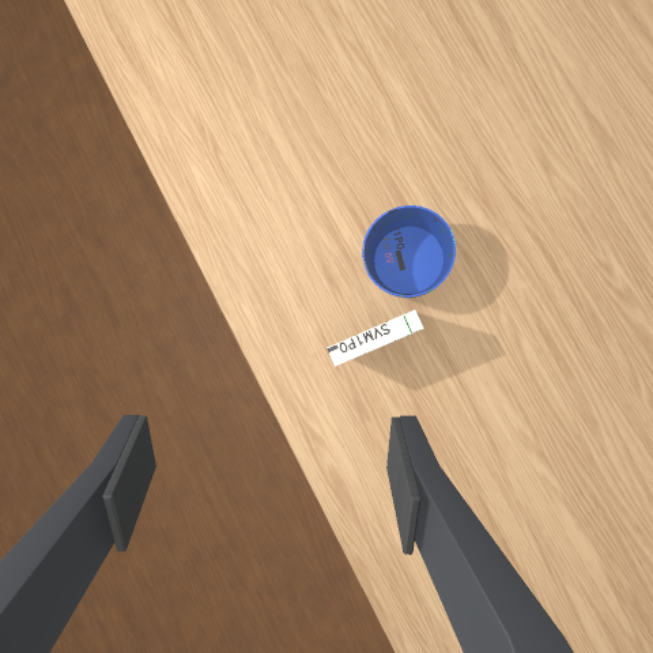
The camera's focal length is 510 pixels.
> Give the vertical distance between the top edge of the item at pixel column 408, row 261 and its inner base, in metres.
0.07 metres
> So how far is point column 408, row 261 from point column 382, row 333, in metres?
0.13 metres
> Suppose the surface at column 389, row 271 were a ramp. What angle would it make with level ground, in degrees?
0 degrees
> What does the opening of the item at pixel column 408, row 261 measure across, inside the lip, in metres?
0.08 metres
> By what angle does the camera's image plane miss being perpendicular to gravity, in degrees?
9 degrees
